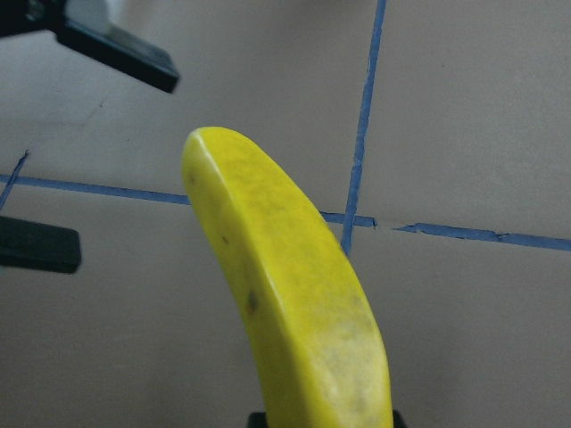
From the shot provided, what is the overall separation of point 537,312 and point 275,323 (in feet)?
0.957

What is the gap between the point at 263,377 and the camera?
12.6 cm

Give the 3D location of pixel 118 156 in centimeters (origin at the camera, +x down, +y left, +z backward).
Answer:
(-6.4, 19.2, -47.1)

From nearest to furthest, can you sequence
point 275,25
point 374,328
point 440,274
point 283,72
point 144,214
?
point 374,328
point 440,274
point 144,214
point 283,72
point 275,25

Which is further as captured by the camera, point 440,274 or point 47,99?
point 47,99

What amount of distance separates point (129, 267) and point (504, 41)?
17.75 inches

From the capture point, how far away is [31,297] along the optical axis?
1.382 feet

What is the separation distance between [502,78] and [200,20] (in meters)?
0.368

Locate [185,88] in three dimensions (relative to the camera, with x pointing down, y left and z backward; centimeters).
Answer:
(-14.8, 12.1, -49.2)

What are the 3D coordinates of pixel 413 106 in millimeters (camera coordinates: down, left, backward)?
(-109, -130, -422)

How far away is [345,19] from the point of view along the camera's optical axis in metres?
0.485

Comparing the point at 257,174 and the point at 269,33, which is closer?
the point at 257,174

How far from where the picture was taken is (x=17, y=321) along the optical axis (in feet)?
1.356

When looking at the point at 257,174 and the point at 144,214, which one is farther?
the point at 144,214

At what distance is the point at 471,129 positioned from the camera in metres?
0.399

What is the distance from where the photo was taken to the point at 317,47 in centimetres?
47.7

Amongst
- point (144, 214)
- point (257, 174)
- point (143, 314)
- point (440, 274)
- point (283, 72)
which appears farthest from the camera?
point (283, 72)

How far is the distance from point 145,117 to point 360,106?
0.820ft

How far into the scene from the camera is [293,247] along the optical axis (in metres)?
0.137

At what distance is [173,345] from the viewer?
1.224ft

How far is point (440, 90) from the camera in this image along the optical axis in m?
0.423

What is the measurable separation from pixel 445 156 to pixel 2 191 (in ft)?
1.628

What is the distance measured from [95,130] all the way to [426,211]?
388 mm
